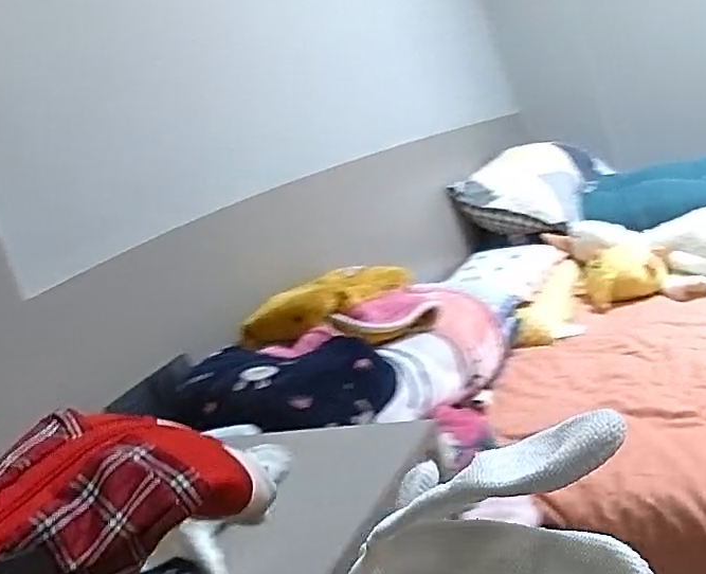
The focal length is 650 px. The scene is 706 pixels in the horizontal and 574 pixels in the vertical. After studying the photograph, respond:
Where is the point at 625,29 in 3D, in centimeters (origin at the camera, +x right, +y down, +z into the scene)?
(115.3, -122.2, 258.1)

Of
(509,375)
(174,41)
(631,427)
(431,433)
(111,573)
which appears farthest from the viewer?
(509,375)

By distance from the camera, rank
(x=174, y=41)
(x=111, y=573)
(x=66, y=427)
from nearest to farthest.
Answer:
(x=111, y=573) → (x=66, y=427) → (x=174, y=41)

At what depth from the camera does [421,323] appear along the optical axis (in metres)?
1.051

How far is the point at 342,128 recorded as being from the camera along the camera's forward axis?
1.496 m

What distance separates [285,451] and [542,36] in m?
2.730

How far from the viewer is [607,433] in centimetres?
11.1

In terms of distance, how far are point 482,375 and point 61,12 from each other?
0.928m

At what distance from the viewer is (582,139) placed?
2790mm

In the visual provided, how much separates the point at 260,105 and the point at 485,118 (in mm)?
1389

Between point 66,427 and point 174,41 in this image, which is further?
point 174,41

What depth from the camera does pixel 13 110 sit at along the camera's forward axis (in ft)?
2.540

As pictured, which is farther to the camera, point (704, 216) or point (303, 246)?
point (704, 216)

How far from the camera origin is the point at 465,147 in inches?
84.59

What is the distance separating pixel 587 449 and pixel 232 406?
2.296 feet

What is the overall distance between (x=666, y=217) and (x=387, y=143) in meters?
0.800

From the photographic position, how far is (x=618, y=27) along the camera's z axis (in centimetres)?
258.9

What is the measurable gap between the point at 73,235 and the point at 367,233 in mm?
787

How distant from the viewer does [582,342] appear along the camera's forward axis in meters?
1.305

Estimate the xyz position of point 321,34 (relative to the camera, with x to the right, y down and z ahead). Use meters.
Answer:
(-0.082, -0.621, 1.501)

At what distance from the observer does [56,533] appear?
186 millimetres

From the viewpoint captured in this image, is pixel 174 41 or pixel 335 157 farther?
pixel 335 157

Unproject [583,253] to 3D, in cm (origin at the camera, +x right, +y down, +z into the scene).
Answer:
(61.6, -11.0, 169.2)
